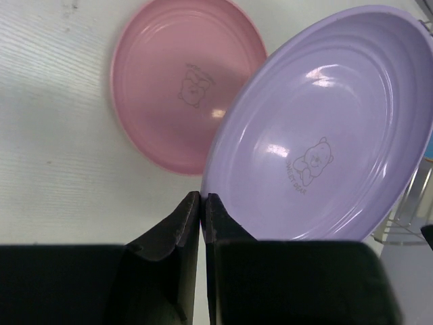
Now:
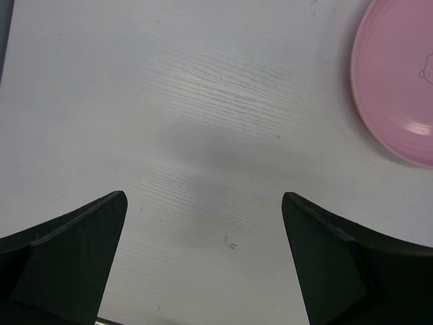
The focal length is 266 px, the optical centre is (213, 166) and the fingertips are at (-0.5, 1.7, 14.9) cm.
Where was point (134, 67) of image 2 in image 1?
out of view
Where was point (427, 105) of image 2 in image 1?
[185, 123]
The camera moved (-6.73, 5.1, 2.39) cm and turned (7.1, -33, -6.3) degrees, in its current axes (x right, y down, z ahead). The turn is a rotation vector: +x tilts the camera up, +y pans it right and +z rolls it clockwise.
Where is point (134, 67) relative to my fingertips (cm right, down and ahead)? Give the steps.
Same point in image 1: out of view, so can't triangulate
Depth by eye ≈ 26.4 cm
Right of the camera ≈ -8.0 cm
Down from the camera ≈ -10.0 cm
Offset = (right, down, depth) - fingertips = (-8.0, -10.0, 26.4) - (-0.5, 1.7, 14.9) = (-7.5, -11.7, 11.5) cm
Would closing now pinch that exact spot? no
